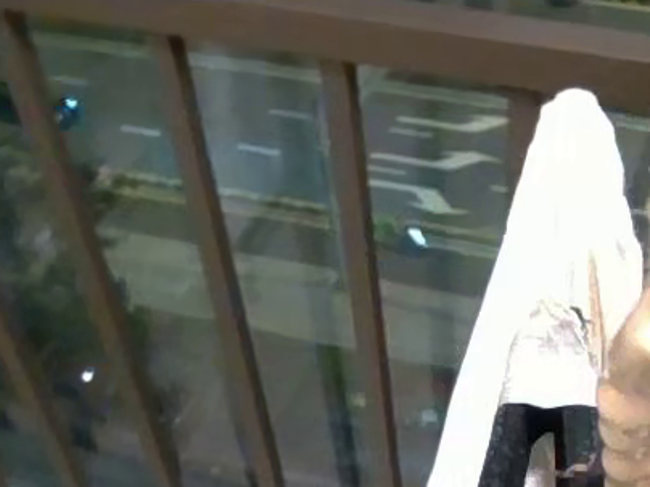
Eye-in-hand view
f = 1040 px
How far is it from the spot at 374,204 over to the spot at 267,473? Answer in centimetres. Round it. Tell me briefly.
roughly 40 centimeters

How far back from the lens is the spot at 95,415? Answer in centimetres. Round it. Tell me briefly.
Roughly 117 centimeters.

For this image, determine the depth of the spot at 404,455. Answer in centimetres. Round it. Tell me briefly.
Depth: 98 centimeters.

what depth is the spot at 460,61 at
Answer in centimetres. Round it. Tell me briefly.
Around 59 centimeters.

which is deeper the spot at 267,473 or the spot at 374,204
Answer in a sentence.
The spot at 267,473 lies farther out.

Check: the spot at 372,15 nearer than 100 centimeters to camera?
yes

